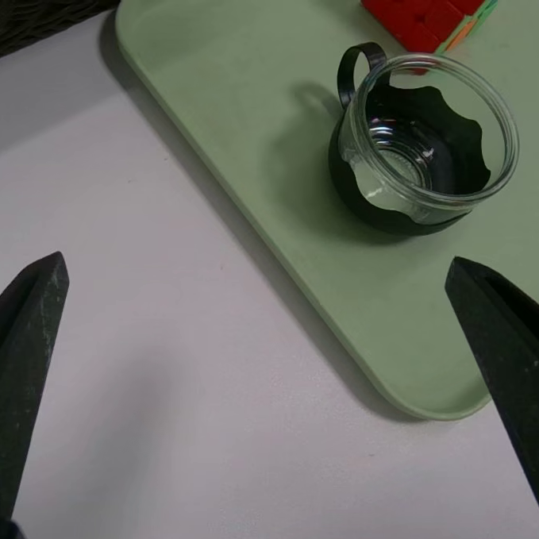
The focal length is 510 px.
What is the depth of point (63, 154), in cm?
24.5
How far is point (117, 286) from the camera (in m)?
0.228
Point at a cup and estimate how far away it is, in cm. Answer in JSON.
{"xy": [426, 141], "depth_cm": 25.4}
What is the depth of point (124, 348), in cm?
22.0
